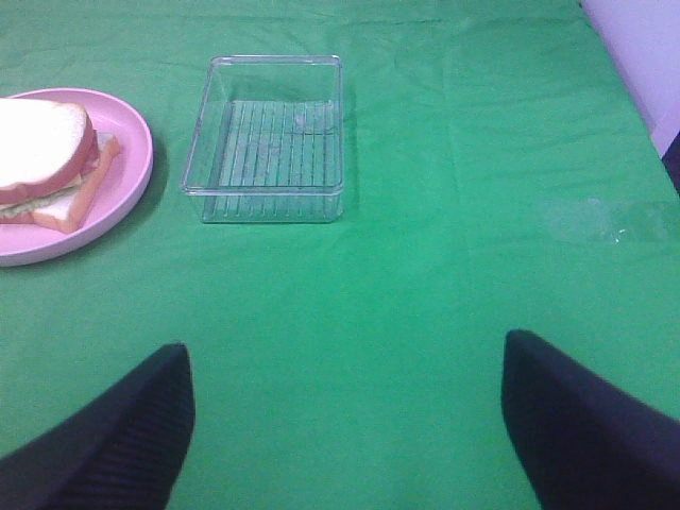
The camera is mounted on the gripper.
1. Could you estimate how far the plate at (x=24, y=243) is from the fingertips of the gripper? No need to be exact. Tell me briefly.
The gap from the gripper tips to the plate at (x=24, y=243) is around 40 centimeters.
